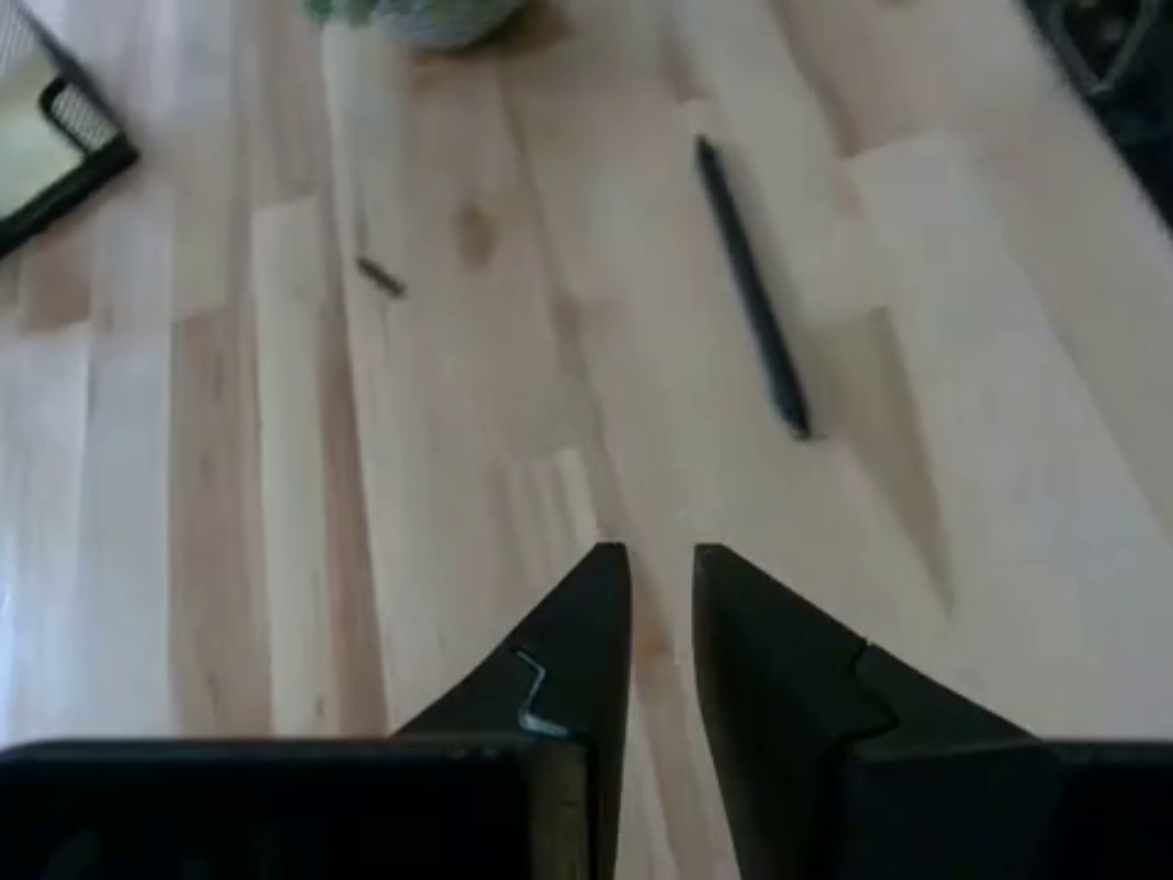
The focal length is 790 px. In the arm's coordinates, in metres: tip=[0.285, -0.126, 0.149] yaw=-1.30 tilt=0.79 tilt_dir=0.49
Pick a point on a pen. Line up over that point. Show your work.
Pen: pixel (751, 289)
Where the gripper would land: (741, 705)
Offset right in the picture ≈ 0.015 m
Offset up in the picture ≈ 0.151 m
Picture right, in the arm's axes = (cos(yaw), sin(yaw)) = (cos(-1.30), sin(-1.30)) = (0.267, -0.964)
Picture up, in the arm's axes = (-sin(yaw), cos(yaw)) = (0.964, 0.267)
Move = offset right × picture right + offset up × picture up = 0.015 × (0.267, -0.964) + 0.151 × (0.964, 0.267) = (0.150, 0.026) m
New position = tip + move = (0.285, -0.126) + (0.150, 0.026) = (0.435, -0.100) m
Length of the move = √(0.150² + 0.026²) = 0.152 m
Already lined up (within 0.02 m)? 0.152 ≥ 0.02, so no
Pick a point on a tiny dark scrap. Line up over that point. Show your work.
Tiny dark scrap: pixel (377, 277)
Where the gripper would land: (741, 705)
Offset right in the picture ≈ -0.146 m
Offset up in the picture ≈ 0.184 m
Picture right, in the arm's axes = (cos(yaw), sin(yaw)) = (cos(-1.30), sin(-1.30)) = (0.267, -0.964)
Picture up, in the arm's axes = (-sin(yaw), cos(yaw)) = (0.964, 0.267)
Move = offset right × picture right + offset up × picture up = -0.146 × (0.267, -0.964) + 0.184 × (0.964, 0.267) = (0.138, 0.190) m
New position = tip + move = (0.285, -0.126) + (0.138, 0.190) = (0.423, 0.064) m
Length of the move = √(0.138² + 0.190²) = 0.235 m
Already lined up (within 0.02 m)? 0.235 ≥ 0.02, so no
